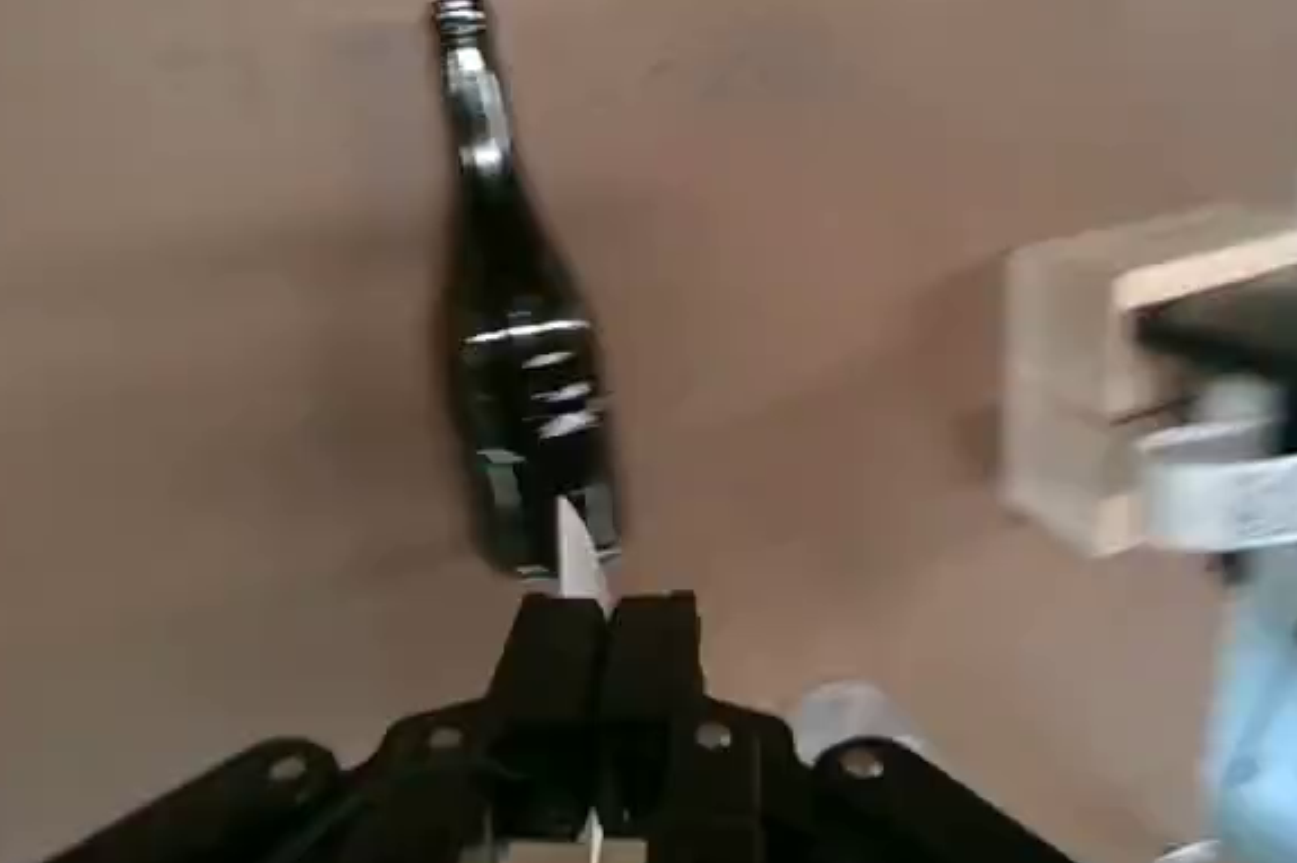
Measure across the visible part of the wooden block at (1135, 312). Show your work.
Actual size ≈ 25.7 cm
Opposite edges: (1006, 496), (1209, 208)
Size in pixels = sqrt((1209 - 1006)^2 + (496 - 208)^2) = 352 px
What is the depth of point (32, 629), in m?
0.459
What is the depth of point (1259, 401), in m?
0.490
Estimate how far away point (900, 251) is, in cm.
58.1
